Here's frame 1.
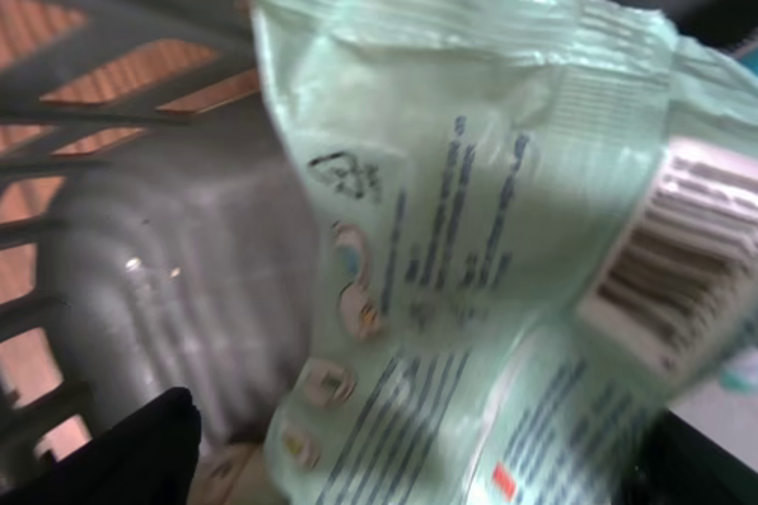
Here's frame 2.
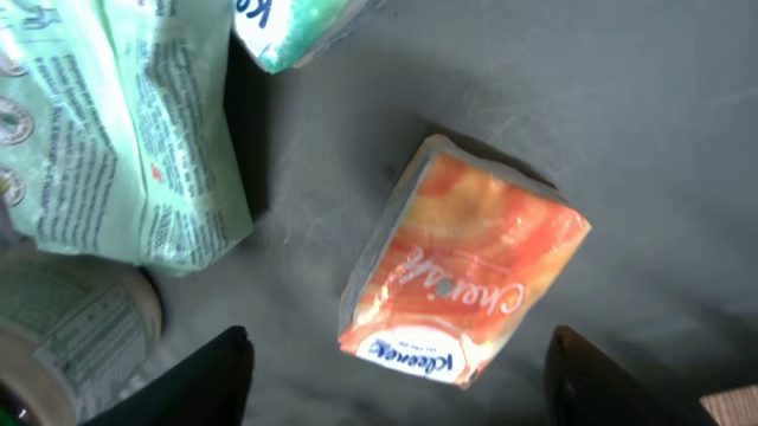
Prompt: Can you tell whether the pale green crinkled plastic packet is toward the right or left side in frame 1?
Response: Right

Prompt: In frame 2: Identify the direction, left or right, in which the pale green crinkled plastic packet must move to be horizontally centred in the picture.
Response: Right

